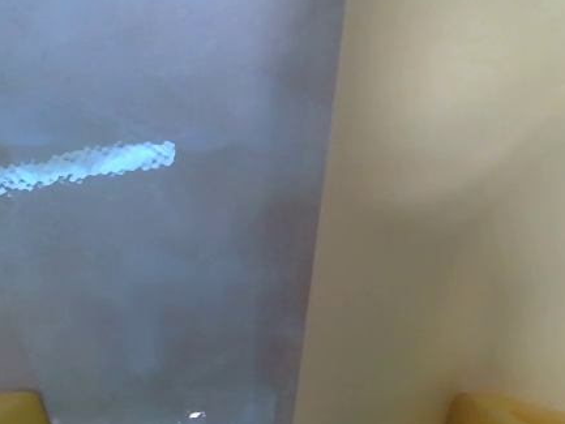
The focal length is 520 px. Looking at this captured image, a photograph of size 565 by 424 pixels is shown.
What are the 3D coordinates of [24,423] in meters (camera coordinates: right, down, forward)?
(-0.044, 0.036, 0.083)

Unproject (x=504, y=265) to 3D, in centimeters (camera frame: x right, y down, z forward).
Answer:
(3.8, 0.9, 9.1)

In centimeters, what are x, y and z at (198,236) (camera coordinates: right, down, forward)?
(-1.4, 0.4, 8.6)

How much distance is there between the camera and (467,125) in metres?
0.086

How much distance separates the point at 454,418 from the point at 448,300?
22 mm

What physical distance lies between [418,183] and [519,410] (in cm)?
4.0

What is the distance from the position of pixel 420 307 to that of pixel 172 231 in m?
0.045

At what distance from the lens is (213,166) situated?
84mm

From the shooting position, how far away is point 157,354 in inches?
3.51

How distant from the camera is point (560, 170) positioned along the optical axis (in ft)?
0.292

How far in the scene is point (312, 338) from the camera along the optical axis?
9.1 cm

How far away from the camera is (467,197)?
8.9 centimetres

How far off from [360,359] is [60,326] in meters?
0.054

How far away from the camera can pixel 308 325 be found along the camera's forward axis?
90 millimetres

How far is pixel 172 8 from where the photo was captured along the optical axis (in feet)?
0.259

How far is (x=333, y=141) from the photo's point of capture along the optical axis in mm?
85

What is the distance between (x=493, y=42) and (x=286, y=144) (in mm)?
36
